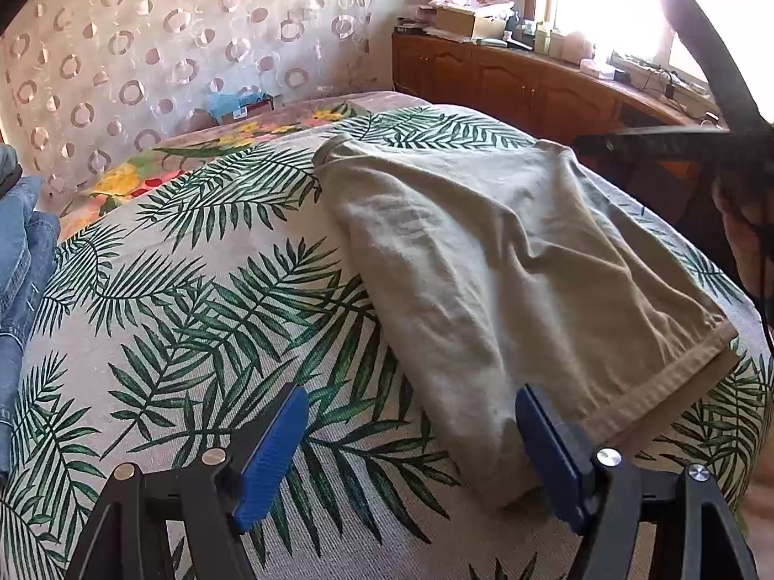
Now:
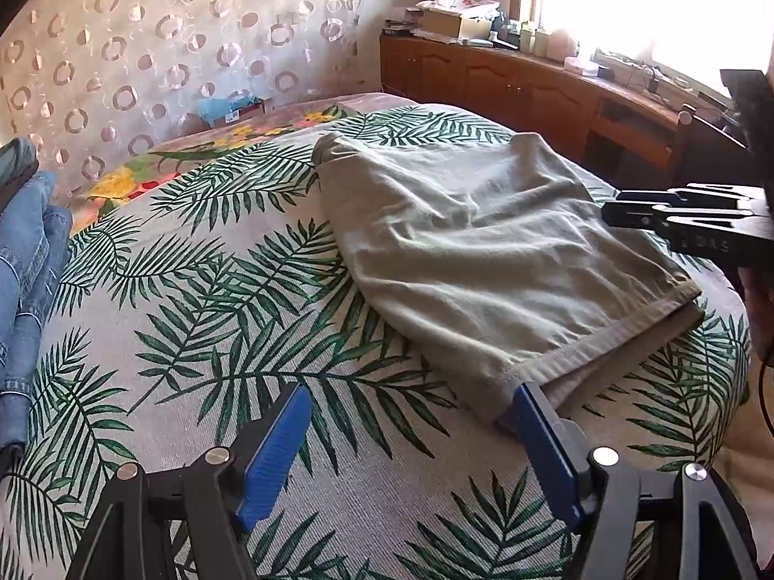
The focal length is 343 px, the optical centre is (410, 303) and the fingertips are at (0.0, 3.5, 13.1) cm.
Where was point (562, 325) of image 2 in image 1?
[595, 383]
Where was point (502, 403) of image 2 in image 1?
[513, 480]
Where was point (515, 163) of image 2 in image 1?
[543, 172]
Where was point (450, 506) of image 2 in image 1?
out of view
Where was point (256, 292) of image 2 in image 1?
[234, 328]
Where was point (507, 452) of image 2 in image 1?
[514, 536]
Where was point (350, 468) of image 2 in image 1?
[334, 550]
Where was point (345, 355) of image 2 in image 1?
[332, 416]
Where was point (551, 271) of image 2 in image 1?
[584, 308]
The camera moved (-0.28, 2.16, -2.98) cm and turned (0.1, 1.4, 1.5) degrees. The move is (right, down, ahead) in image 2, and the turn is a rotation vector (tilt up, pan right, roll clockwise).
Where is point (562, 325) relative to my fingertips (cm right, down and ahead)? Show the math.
Match in image 1: (595, 383)
Lens distortion: too large to triangulate
Depth by eye ≈ 15.3 cm
Right of the camera ≈ 7.3 cm
Down from the camera ≈ 1.1 cm
Offset = (right, down, depth) − fingertips = (7.3, 1.1, 15.3) − (0.0, 3.5, 13.1) = (7.3, -2.4, 2.2) cm
If I closed now, would that point be between the fingertips? no
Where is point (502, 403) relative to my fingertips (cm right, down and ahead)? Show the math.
Match in image 1: (513, 480)
Lens distortion: too large to triangulate
Depth by eye ≈ 12.7 cm
Right of the camera ≈ 3.6 cm
Down from the camera ≈ 3.9 cm
Offset = (right, down, depth) − fingertips = (3.6, 3.9, 12.7) − (0.0, 3.5, 13.1) = (3.6, 0.4, -0.4) cm
If I closed now, would that point be between the fingertips? maybe
